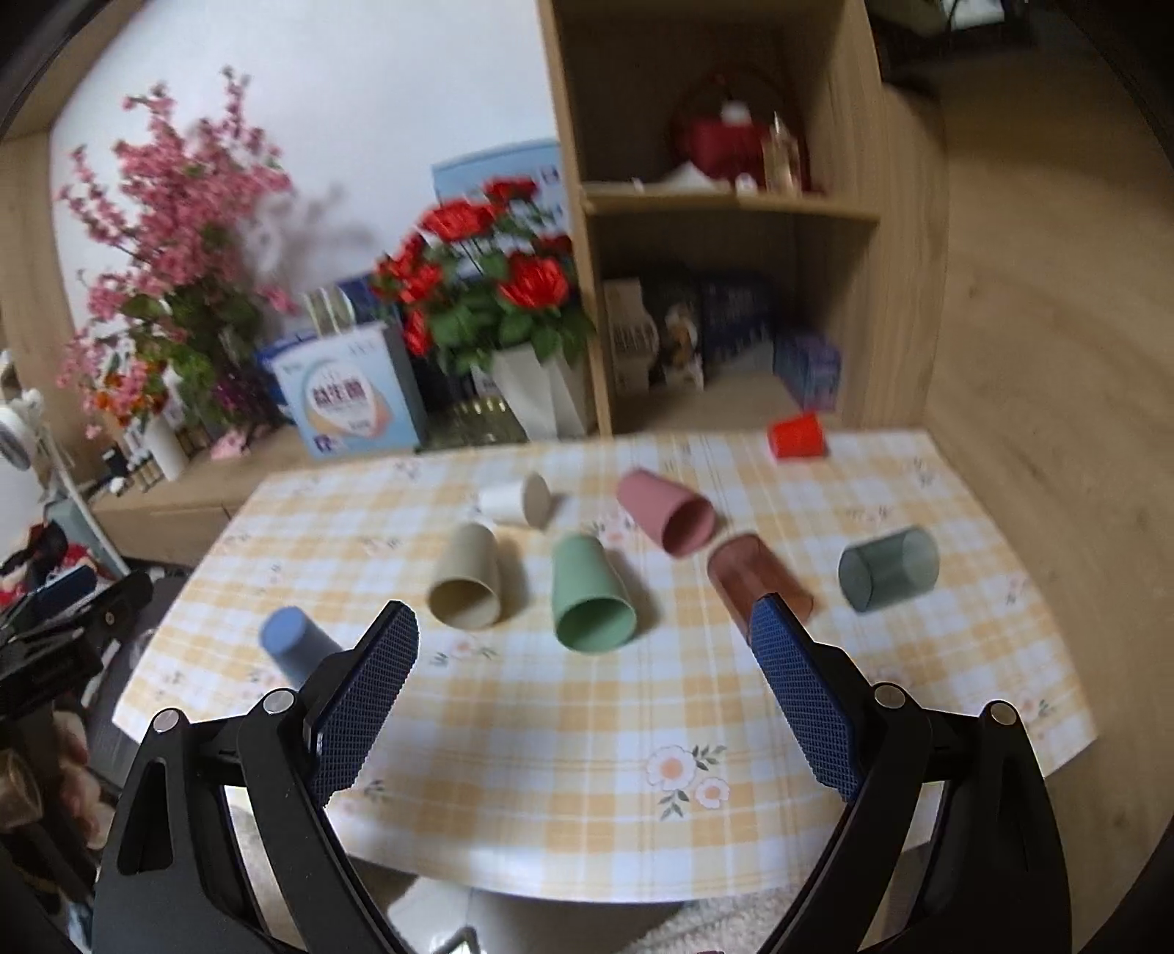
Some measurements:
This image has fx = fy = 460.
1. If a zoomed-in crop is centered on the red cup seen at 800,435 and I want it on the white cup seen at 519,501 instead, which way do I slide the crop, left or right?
Left.
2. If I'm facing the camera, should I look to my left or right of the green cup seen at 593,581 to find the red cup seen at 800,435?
Left.
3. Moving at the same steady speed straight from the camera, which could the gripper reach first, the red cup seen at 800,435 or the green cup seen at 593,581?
The green cup.
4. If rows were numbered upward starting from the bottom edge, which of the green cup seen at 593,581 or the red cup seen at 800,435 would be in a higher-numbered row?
The red cup.
